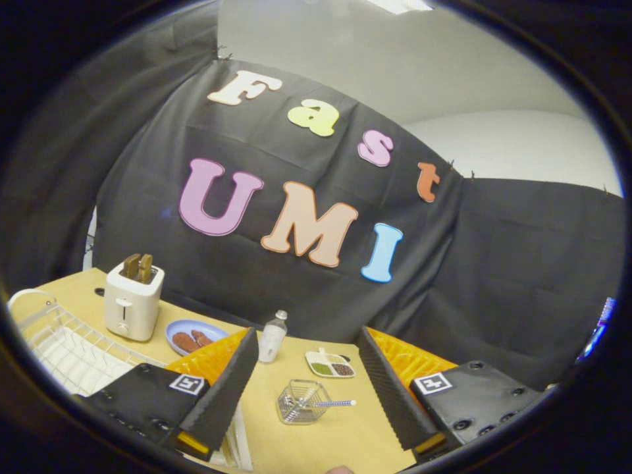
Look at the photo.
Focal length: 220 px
Q: How far is pixel 436,126 from where the picture was taken?
A: The depth is 209.7 cm.
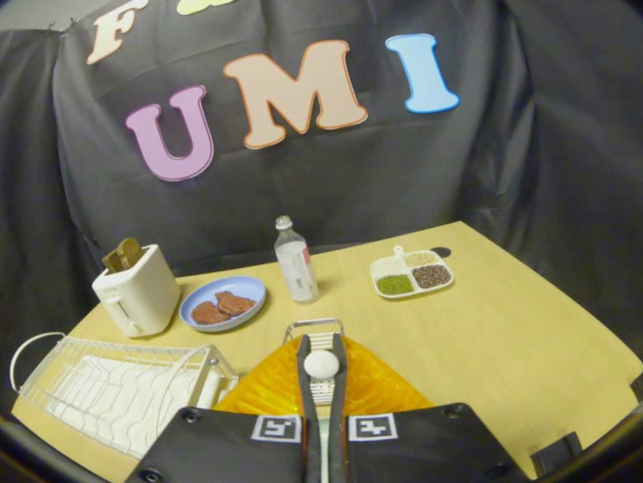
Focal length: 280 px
Q: How far is pixel 284,94 from where the picture was taken?
A: The depth is 69.6 cm.
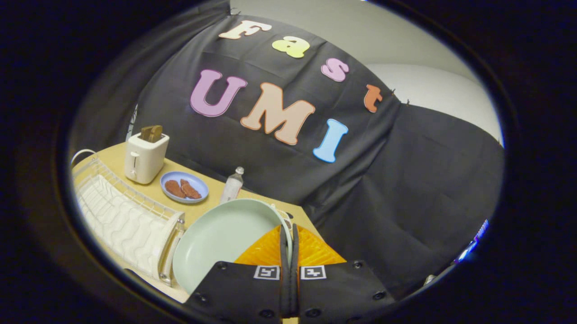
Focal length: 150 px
Q: How far is pixel 415,148 from where the picture was taken?
A: The depth is 86.1 cm.
